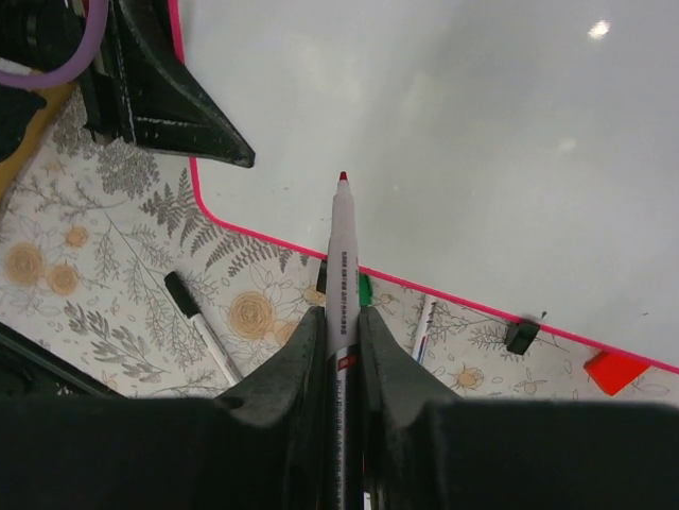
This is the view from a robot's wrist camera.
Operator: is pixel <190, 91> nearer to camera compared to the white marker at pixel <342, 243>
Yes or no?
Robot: No
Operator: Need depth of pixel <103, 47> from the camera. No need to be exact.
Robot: 26 centimetres
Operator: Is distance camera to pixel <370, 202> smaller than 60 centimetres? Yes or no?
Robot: Yes
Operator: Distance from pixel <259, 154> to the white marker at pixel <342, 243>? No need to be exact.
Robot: 19 centimetres
